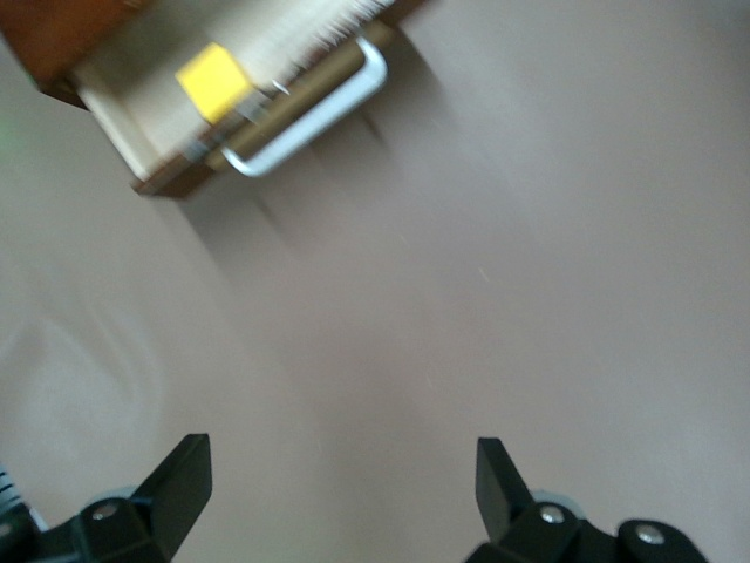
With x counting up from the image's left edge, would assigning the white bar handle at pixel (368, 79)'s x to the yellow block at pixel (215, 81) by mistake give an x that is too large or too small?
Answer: Too large.
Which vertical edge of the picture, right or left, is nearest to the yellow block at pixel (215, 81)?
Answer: Left.
